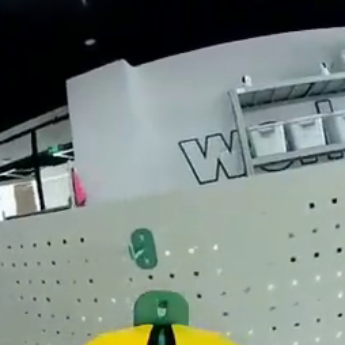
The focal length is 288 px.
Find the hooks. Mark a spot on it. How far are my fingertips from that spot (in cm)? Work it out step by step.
Where the fingertips would meet: pixel (179, 308), depth ~ 12.8 cm
Hooks: pixel (143, 249), depth ~ 30.6 cm
Ahead = object depth - fingertip depth = 30.6 - 12.8 = 17.8 cm
Right of the fingertips ~ -2.5 cm
Down from the fingertips ~ 0.7 cm
Straight-line distance = sqrt(ahead**2 + right**2 + down**2) = sqrt(17.8**2 + (-2.5)**2 + 0.7**2) = 18.0 cm
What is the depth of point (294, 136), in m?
1.98
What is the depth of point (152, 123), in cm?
287.0
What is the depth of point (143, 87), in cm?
290.0
